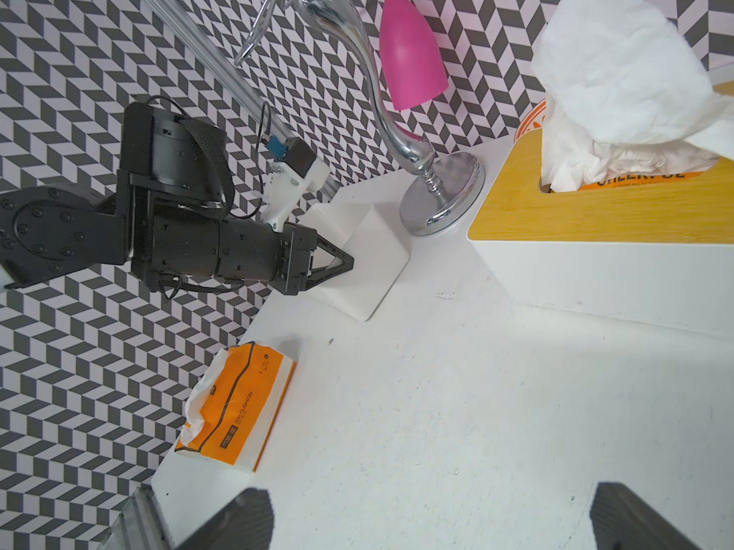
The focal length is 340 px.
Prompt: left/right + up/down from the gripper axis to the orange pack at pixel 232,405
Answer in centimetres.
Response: 23.2 centimetres to the left, 22.2 centimetres down

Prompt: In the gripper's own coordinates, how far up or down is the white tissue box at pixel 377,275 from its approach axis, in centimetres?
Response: 8.6 centimetres down

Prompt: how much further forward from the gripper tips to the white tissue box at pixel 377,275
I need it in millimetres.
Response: 366 millimetres

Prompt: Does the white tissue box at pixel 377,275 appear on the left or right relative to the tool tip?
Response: left

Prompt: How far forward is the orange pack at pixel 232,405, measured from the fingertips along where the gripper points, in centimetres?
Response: 27.6 centimetres

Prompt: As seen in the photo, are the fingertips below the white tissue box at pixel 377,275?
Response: yes

